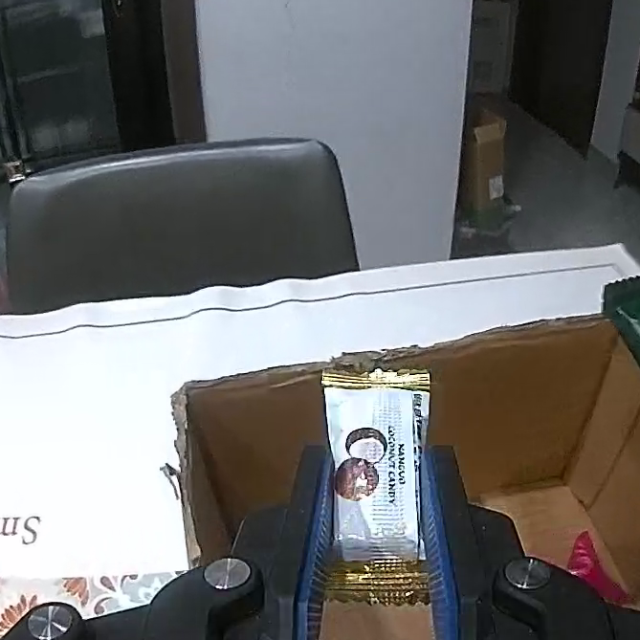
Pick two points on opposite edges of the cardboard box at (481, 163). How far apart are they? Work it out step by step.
Actual size ≈ 28.2 cm
Endpoints: (480, 214), (484, 107)
Size in pixels = √((484 - 480)² + (214 - 107)²) = 107 px
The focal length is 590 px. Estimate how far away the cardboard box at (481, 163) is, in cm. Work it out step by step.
Depth = focal length × actual size / size in pixels = 590 × 28.2 / 107 = 155.5 cm
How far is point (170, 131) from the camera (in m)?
1.259
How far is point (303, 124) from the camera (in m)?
1.257
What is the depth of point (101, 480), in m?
0.378
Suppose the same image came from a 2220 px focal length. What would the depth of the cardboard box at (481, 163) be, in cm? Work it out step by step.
Depth = focal length × actual size / size in pixels = 2220 × 28.2 / 107 = 585.1 cm
